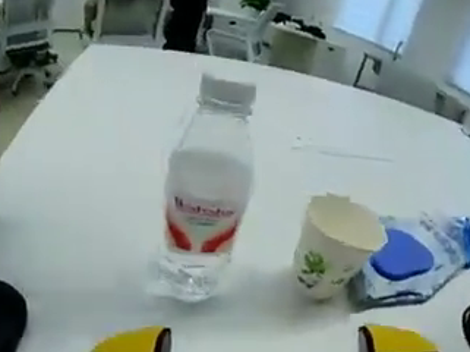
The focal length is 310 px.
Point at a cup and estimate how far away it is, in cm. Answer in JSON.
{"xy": [334, 245], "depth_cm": 23.1}
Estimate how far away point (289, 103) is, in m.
0.731
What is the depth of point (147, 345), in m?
0.089
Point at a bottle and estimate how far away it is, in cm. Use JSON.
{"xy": [202, 197], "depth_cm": 17.3}
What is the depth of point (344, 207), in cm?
26.9
